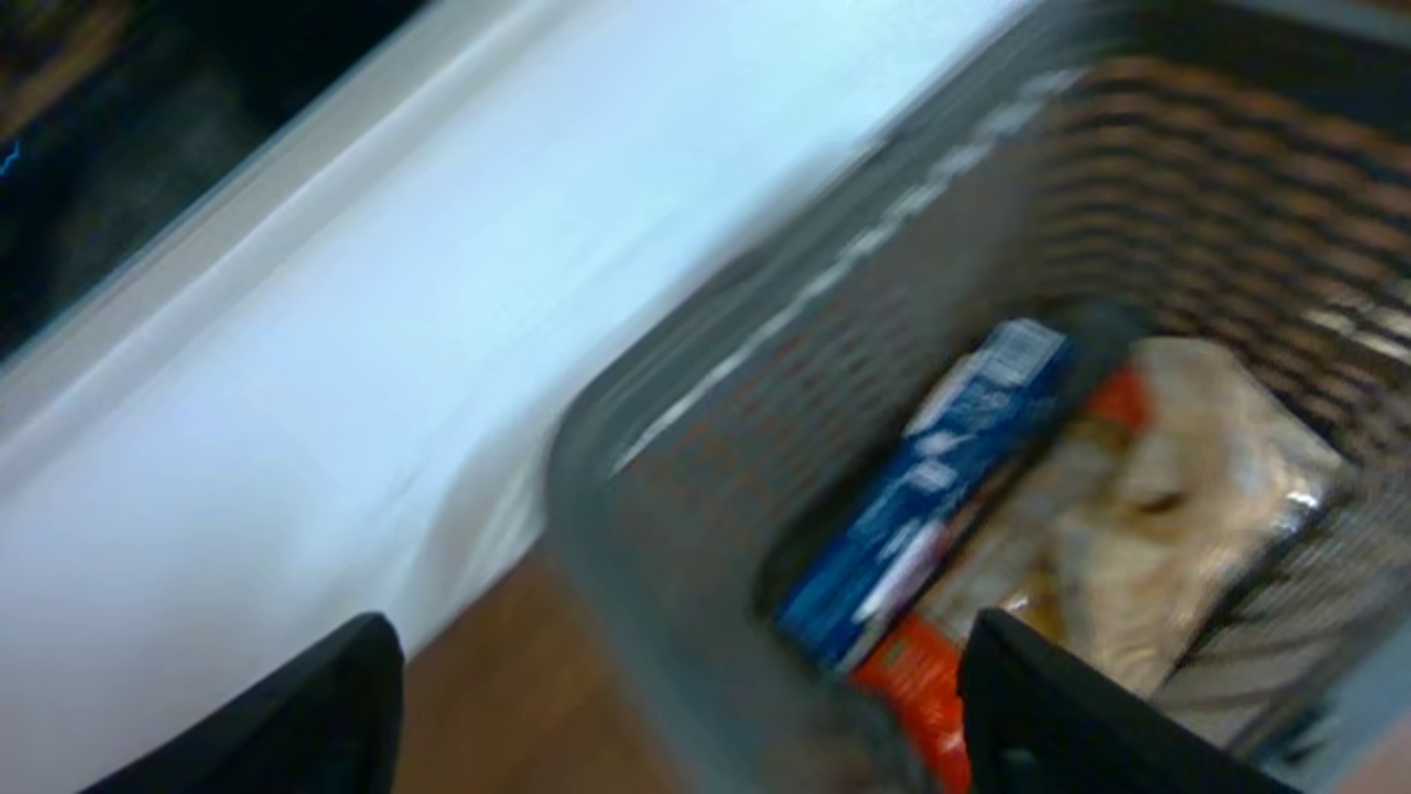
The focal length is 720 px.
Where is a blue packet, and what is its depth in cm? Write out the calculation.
Location: (986, 406)
Edges: (806, 653), (1046, 326)
Size in pixels = sqrt((1046 - 806)**2 + (653 - 326)**2) = 406 px
Real size ~ 27.3 cm
Distance = focal length * real size / size in pixels = 720 * 27.3 / 406 = 48.4 cm
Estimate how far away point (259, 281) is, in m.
0.386
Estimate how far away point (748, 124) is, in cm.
50.7
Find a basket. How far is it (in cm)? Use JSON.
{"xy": [1154, 162], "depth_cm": 43.7}
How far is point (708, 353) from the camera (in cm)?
38.3
